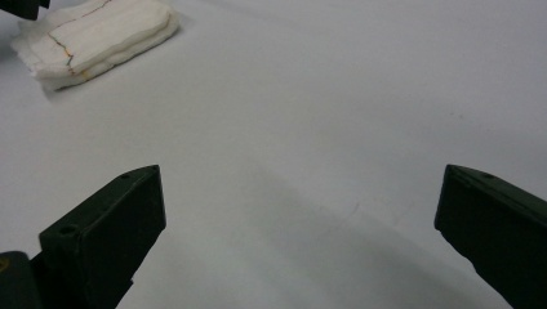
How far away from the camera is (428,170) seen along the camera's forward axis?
0.140m

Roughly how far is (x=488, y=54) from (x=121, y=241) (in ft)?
0.730

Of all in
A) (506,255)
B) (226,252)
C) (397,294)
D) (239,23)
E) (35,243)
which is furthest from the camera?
(239,23)

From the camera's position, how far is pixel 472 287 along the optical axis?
0.108 m

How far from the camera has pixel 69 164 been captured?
0.637ft

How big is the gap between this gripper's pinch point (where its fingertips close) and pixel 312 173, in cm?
4.2

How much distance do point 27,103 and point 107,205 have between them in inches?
10.51

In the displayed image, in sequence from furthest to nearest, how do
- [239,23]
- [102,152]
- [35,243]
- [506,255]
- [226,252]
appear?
[239,23]
[102,152]
[35,243]
[226,252]
[506,255]

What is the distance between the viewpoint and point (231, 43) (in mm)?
243

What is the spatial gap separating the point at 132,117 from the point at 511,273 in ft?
0.736

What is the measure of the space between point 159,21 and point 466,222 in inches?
10.83

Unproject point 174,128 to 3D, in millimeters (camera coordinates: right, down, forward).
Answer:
(-68, -18, 194)

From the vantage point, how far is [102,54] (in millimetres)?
246

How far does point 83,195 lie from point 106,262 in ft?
0.451

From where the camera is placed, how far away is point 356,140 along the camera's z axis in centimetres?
15.9

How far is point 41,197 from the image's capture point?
7.12 inches

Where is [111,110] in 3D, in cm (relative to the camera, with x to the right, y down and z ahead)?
(-12.8, -3.5, 22.1)

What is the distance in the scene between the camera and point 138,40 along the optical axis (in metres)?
0.253

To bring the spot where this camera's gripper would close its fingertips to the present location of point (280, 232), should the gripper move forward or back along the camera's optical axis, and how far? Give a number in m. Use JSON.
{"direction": "forward", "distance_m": 0.024}

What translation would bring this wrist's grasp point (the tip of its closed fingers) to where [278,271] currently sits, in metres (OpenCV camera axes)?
(-0.007, 0.046, 0.014)

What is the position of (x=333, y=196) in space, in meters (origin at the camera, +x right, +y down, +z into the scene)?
(0.031, 0.021, 0.142)

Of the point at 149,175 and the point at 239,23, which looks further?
the point at 239,23

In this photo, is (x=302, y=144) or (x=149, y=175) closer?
(x=149, y=175)

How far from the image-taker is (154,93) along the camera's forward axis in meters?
0.223

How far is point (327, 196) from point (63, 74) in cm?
24.8

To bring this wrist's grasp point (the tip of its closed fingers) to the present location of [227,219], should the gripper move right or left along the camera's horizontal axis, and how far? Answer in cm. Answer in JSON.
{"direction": "left", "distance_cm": 3.2}

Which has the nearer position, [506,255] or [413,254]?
[506,255]
